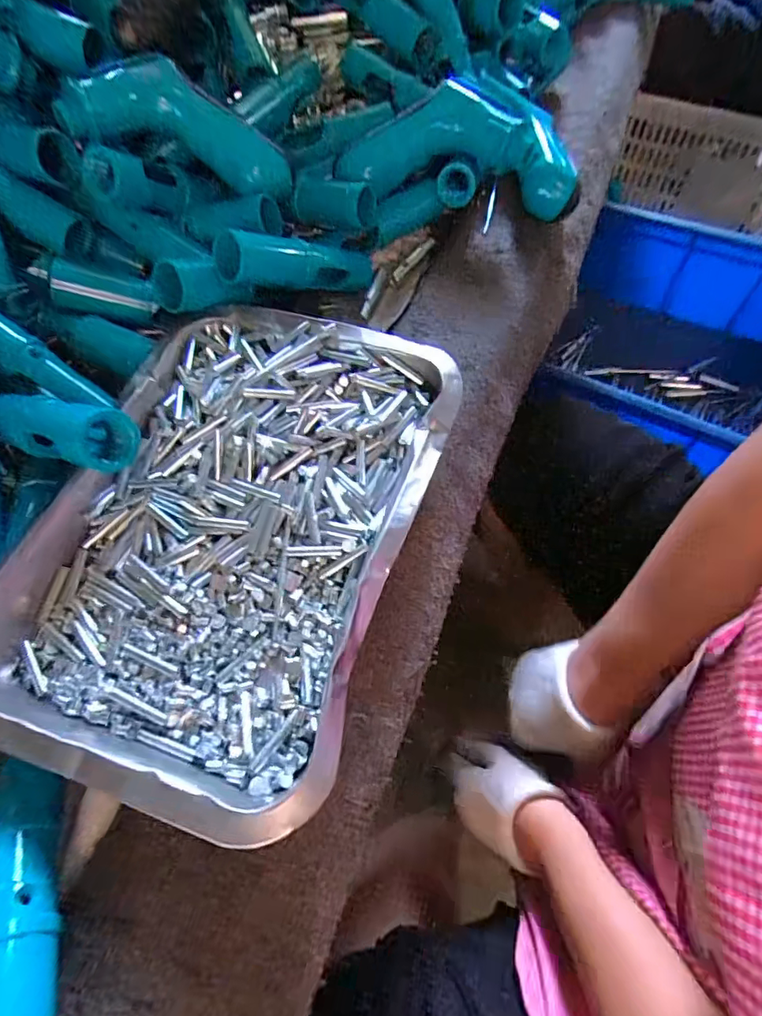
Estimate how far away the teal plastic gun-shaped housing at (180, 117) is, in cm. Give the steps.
Endpoints: (56, 99), (292, 180)
Actual span ≈ 16.4 cm
Span in pixels = √((292 − 56)² + (180 − 99)²) = 250 px
Focal length ≈ 500 px
Distance = focal length × actual span ÷ span in pixels = 500 × 16.4 ÷ 250 = 32.8 cm
